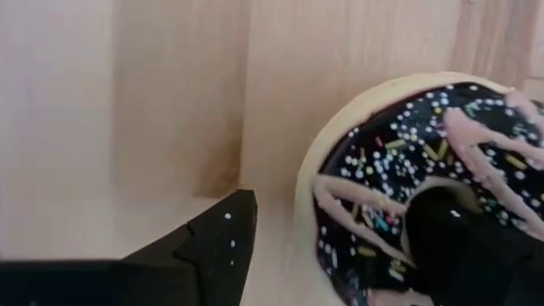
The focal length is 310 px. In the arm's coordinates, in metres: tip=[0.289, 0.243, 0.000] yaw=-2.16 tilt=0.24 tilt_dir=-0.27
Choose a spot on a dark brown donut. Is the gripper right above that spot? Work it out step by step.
Dark brown donut: at (383, 166)
Where the gripper would land: (329, 195)
Gap right in the image ≈ 0.013 m
Gap up in the image ≈ 0.017 m
Image right, in the arm's axes = (cos(yaw), sin(yaw)) = (cos(-2.16), sin(-2.16)) = (-0.556, -0.831)
Image up, in the arm's axes = (-sin(yaw), cos(yaw)) = (0.831, -0.556)
Move = gap right * image right + gap up * image up = 0.013 * (-0.556, -0.831) + 0.017 * (0.831, -0.556) = (0.007, -0.020) m
Target = tip + move = (0.289, 0.243) + (0.007, -0.020) = (0.296, 0.223) m
Length of the move = sqrt(0.007^2 + (-0.020)^2) = 0.021 m
Lined up (within 0.02 m)? 0.021 >= 0.02, so no
